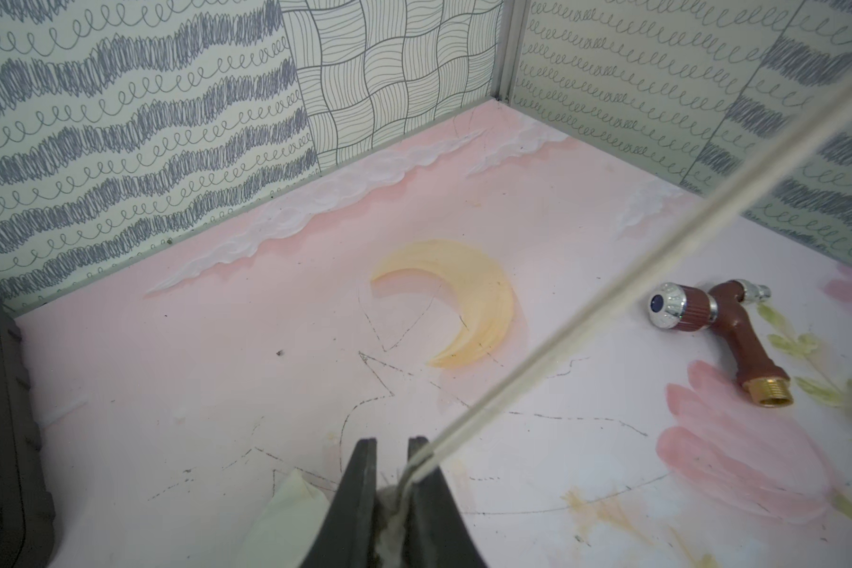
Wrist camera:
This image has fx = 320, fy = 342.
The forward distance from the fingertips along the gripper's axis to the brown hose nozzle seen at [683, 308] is 16.6 cm.
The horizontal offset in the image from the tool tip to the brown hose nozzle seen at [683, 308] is 24.7 cm to the right.
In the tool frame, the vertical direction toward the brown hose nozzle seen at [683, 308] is down.
